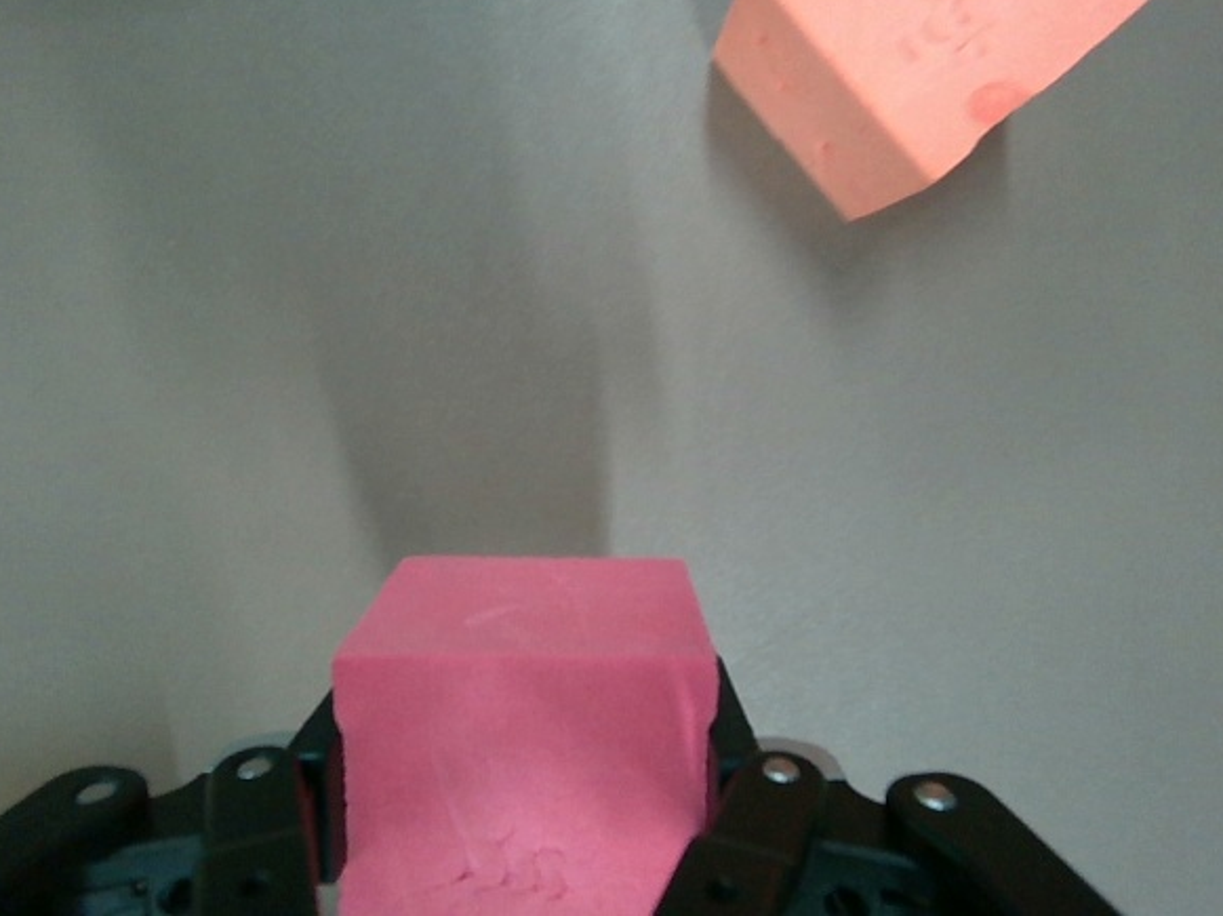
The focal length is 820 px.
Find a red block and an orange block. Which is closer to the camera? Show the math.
Red block: pixel (529, 700), depth: about 12.2 cm
Orange block: pixel (889, 30), depth: about 17.2 cm
Comparison: 12.2 < 17.2
Closer: red block
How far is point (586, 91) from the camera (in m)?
0.228
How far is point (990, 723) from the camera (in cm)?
24.8
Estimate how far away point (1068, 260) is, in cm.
23.4
